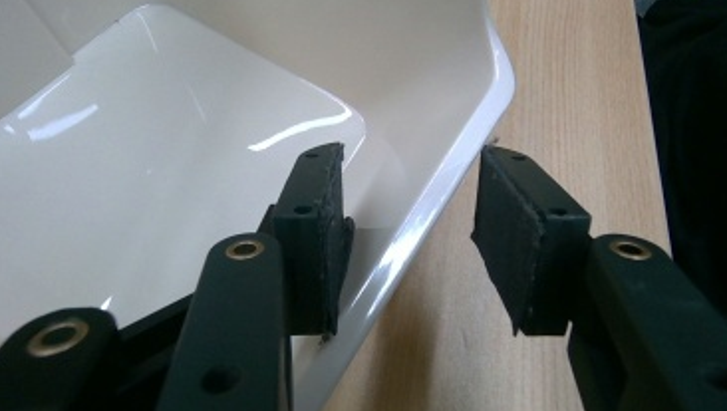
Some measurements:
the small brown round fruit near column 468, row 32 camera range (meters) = Small brown round fruit not found
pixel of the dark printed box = Can't see any dark printed box
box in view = Yes
